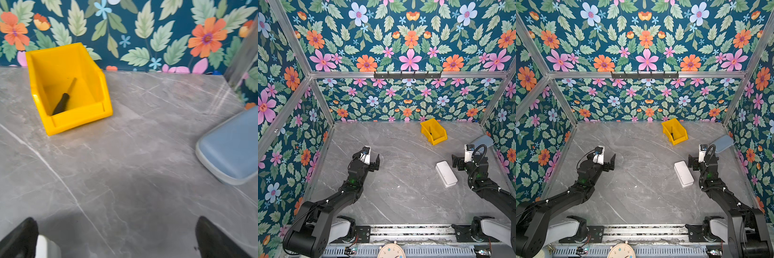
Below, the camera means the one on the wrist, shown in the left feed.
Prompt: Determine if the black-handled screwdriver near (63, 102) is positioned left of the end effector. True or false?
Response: true

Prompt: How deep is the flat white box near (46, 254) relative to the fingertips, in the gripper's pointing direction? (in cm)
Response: approximately 2.0 centimeters

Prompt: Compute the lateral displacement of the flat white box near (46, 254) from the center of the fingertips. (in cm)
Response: left 5.7 centimeters

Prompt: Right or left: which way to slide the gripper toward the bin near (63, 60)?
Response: left

